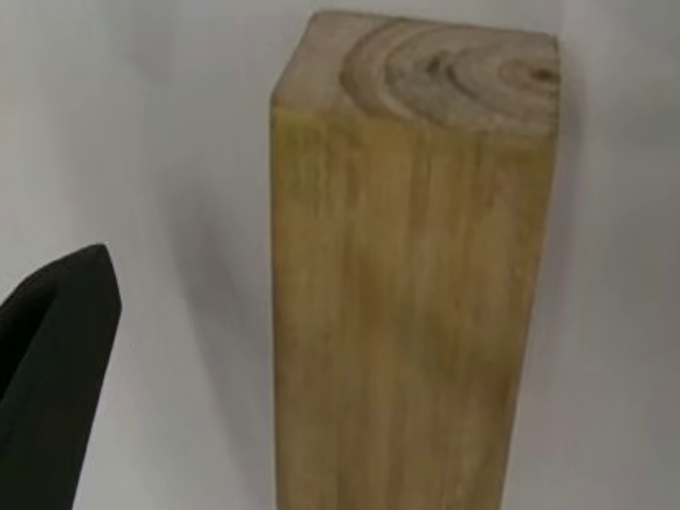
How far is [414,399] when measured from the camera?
12.4 cm

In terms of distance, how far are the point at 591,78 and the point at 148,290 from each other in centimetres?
7.1

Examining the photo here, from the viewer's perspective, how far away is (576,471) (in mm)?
167

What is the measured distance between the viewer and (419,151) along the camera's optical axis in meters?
0.107

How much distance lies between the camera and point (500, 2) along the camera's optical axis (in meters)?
0.129

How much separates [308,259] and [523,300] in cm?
2.3

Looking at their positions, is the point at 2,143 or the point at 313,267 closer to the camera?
the point at 313,267

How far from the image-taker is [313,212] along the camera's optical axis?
112mm

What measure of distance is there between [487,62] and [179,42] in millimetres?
41

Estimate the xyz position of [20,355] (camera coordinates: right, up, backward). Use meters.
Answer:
(-0.030, -0.010, -0.106)

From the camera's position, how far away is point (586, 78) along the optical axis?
0.434 feet

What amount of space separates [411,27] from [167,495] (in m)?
0.096

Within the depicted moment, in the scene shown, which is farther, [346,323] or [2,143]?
[2,143]

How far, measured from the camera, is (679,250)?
5.62 inches

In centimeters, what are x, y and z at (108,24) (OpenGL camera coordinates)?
(-2.8, 2.9, -14.0)

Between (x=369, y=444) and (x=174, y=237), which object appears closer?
(x=369, y=444)

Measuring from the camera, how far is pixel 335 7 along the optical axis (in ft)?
0.437
